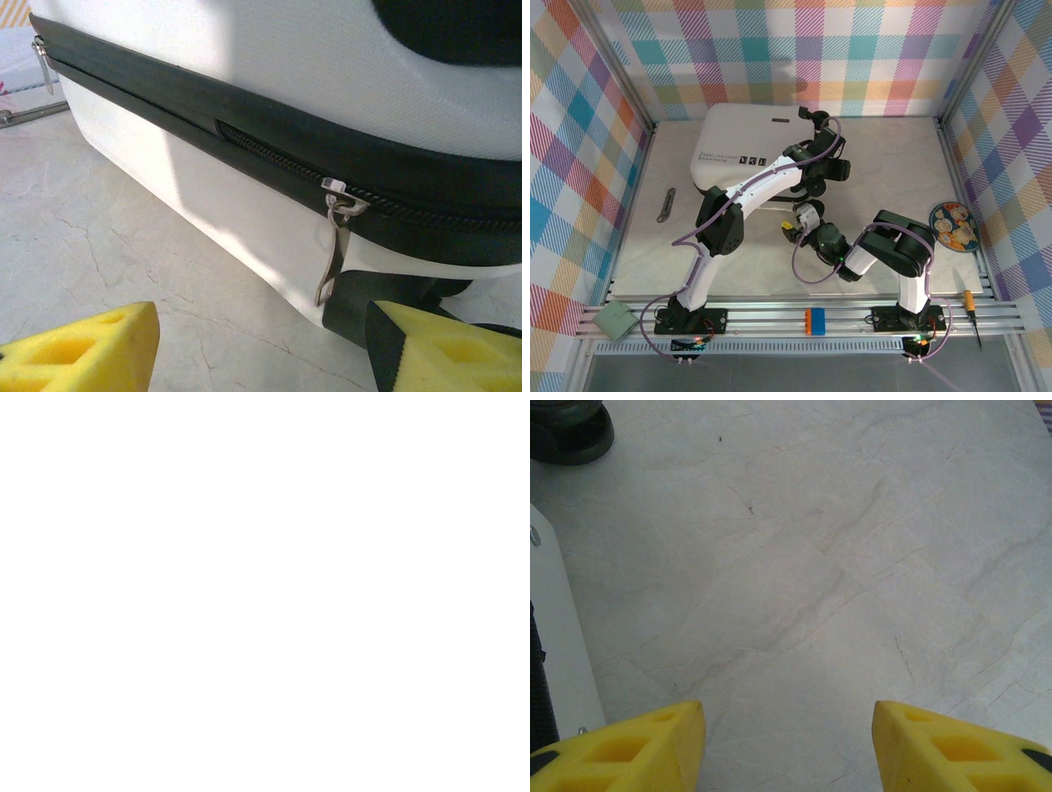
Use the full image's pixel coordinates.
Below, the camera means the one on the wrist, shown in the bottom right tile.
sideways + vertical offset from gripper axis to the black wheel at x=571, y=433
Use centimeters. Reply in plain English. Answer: Move 13.8 centimeters left and 7.8 centimeters up to align with the black wheel at x=571, y=433.
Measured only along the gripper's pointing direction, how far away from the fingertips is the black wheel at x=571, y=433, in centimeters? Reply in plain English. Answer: It's 16.0 centimeters.
